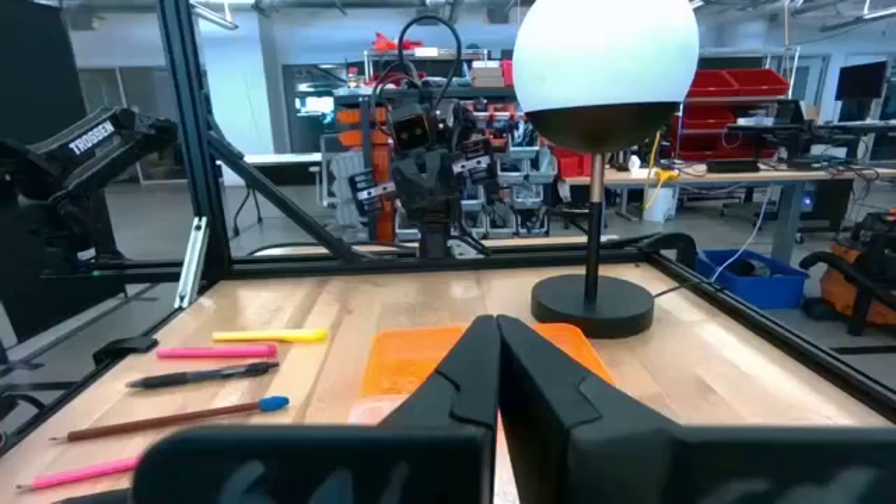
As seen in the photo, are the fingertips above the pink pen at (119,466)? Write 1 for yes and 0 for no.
1.
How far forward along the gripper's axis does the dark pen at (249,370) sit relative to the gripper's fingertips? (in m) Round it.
~0.30m.
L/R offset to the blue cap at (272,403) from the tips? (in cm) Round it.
Left: 17cm.
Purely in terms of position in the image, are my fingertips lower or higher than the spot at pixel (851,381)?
Higher.
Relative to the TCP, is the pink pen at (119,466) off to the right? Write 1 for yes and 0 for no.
0
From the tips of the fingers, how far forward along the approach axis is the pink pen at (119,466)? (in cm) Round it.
~16cm.
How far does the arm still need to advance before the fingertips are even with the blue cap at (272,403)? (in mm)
~235mm.
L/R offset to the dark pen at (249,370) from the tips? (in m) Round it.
Left: 0.22m.
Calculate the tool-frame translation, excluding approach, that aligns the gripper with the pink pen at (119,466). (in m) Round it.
Left: 0.26m / down: 0.21m.
